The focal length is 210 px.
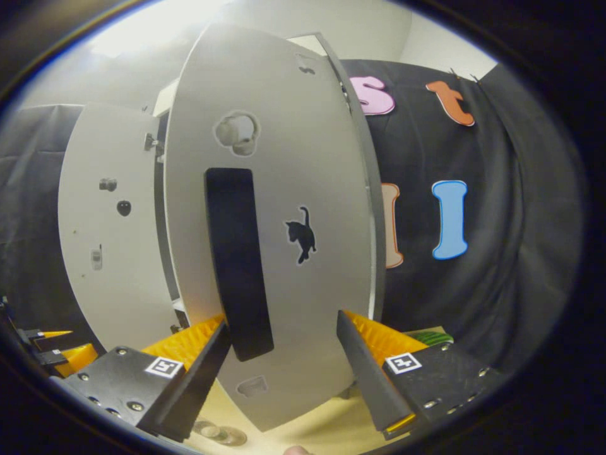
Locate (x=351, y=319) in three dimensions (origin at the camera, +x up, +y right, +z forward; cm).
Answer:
(-7.4, 3.7, 12.8)

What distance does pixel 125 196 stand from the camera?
0.311 metres

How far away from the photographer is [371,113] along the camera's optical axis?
21.49 inches

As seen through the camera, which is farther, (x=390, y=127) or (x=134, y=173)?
(x=390, y=127)

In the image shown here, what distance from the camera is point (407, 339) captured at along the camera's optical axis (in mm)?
89

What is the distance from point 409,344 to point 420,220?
1.831ft

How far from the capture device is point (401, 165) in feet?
1.786

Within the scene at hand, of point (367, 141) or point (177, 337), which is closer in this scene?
point (177, 337)

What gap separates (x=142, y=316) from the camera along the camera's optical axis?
0.310 meters

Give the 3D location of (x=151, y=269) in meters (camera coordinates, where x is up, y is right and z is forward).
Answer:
(-0.110, -0.350, 0.359)

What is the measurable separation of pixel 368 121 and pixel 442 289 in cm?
67.1

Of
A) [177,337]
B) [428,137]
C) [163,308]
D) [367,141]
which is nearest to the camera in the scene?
[177,337]

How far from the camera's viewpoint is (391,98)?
509 millimetres

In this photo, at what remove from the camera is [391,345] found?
8.7cm

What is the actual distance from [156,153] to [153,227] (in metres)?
0.227

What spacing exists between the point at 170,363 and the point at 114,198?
17.22 inches

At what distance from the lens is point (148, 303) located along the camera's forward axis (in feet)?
1.092

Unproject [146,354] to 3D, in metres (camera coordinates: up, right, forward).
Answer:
(-0.071, -0.074, 0.055)

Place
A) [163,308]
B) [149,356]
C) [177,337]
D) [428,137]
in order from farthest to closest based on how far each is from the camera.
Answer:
[428,137], [163,308], [177,337], [149,356]

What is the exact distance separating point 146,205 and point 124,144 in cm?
19.1

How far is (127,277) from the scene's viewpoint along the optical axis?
300mm

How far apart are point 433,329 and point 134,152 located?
111.2 cm

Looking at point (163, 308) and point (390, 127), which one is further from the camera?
point (390, 127)
